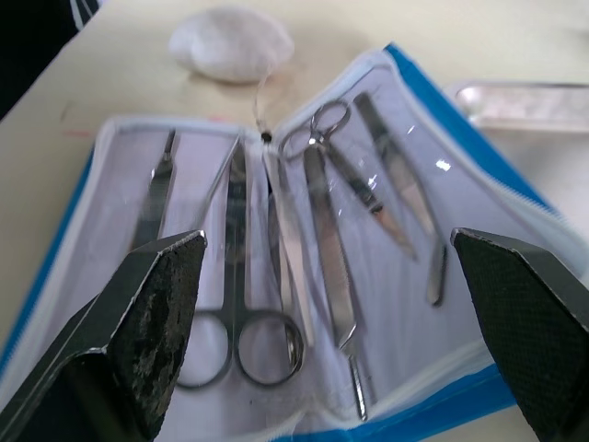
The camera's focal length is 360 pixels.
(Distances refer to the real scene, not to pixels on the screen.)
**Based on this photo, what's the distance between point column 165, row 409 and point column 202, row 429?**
3.2 cm.

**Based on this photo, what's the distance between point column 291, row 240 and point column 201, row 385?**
6.2 cm.

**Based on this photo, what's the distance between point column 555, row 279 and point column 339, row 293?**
7.3 cm.

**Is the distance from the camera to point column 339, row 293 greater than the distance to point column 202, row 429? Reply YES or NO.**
YES.

